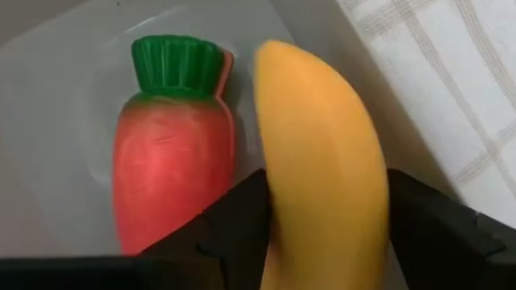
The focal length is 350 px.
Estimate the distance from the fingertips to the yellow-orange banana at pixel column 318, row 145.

Around 3.7cm, I'd say.

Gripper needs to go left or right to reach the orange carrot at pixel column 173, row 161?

Left, as far as I can tell.

